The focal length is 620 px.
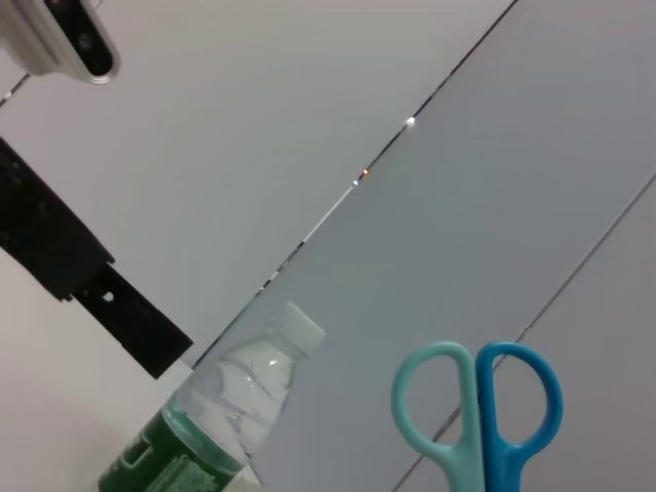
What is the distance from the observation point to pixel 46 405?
46.5 centimetres

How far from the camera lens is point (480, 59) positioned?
90.7 cm

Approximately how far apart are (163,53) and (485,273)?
456mm

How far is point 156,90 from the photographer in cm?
75.7

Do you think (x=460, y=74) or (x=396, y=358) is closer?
(x=396, y=358)

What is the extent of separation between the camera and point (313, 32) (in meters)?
0.818

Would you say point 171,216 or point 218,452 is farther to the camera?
point 171,216

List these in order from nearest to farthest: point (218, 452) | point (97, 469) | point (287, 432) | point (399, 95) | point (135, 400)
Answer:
point (218, 452), point (97, 469), point (135, 400), point (287, 432), point (399, 95)

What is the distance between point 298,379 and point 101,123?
38.5 cm

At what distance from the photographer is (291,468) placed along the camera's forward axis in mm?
670

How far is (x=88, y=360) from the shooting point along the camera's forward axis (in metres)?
0.611

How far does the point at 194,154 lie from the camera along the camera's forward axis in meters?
0.802

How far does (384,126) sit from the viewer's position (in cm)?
91.1

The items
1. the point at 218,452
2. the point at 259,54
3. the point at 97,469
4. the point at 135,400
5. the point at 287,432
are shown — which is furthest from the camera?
the point at 259,54

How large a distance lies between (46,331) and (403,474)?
14.23 inches

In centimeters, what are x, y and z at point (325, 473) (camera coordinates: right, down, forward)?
(-1.0, 23.1, 63.8)

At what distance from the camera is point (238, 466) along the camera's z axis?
35.6 cm

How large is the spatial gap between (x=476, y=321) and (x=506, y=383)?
0.266 feet

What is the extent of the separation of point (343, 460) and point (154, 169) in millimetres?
423

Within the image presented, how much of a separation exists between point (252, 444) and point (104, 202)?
0.510 m

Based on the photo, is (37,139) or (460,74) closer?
(37,139)

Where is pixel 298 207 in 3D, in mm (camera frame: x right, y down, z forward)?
(-52, -58, 893)

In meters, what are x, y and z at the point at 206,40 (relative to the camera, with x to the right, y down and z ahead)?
(-0.157, -0.253, 0.763)
